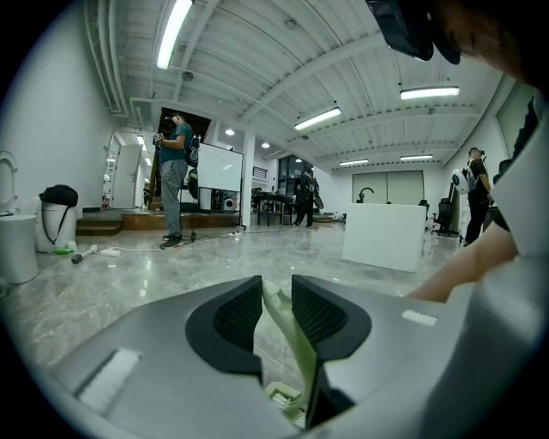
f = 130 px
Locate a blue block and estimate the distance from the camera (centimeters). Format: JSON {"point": null, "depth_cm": null}
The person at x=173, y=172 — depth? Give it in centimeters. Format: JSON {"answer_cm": 118}
